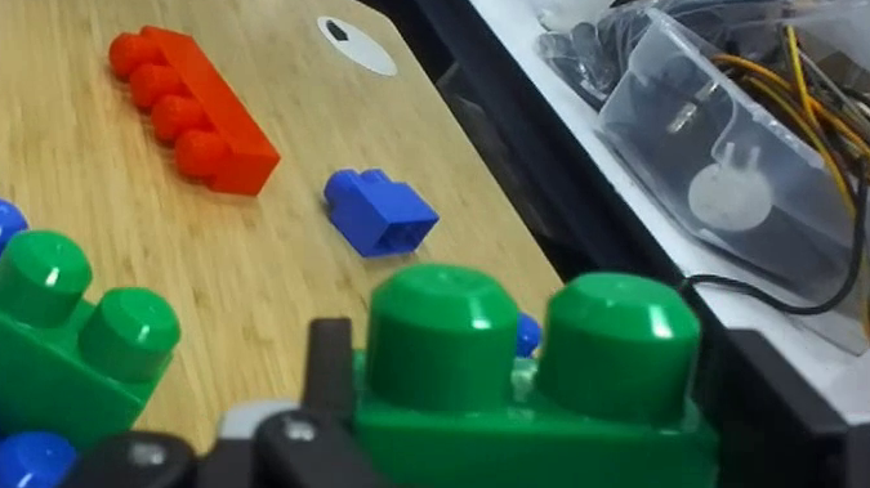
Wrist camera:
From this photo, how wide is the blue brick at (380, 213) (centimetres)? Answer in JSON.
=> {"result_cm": 7.3}
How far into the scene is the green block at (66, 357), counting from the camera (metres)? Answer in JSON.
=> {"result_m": 0.275}
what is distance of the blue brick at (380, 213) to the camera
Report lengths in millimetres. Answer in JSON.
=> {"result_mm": 591}
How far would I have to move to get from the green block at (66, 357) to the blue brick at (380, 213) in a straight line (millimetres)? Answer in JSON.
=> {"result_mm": 335}
